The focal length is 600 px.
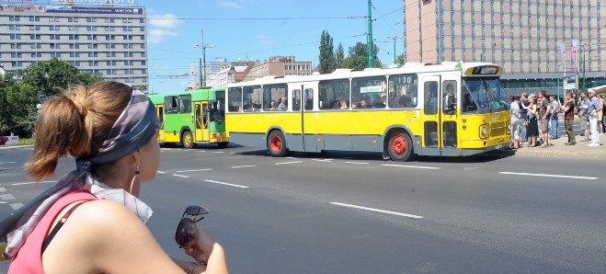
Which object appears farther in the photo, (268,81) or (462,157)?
(268,81)

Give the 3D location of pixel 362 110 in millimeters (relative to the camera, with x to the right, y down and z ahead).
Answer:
(1950, -855, 19478)

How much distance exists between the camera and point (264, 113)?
76.3 ft

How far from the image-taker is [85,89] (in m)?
2.05

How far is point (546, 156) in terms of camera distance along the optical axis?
680 inches

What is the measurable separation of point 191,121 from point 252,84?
8.55 metres

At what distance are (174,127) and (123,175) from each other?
3167cm

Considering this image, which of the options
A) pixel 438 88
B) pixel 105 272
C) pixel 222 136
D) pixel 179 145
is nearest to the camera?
pixel 105 272

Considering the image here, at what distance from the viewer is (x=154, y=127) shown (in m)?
2.07

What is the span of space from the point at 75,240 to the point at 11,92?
86.4m

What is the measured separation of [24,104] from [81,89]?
86465mm

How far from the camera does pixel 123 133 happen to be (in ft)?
6.45

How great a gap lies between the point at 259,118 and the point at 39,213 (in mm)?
21620

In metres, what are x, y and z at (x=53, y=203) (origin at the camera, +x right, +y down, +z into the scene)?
(-0.77, 0.20, 1.89)

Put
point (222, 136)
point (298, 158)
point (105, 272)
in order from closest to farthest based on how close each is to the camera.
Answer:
point (105, 272) → point (298, 158) → point (222, 136)

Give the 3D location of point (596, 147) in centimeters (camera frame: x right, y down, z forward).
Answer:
(909, 33, 1823)

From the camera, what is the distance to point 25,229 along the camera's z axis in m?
1.91

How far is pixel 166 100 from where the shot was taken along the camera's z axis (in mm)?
33792

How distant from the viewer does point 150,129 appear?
2.04m

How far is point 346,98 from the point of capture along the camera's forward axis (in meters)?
20.2

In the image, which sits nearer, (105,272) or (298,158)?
(105,272)

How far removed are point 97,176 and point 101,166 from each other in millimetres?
33

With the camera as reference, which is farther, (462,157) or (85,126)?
(462,157)
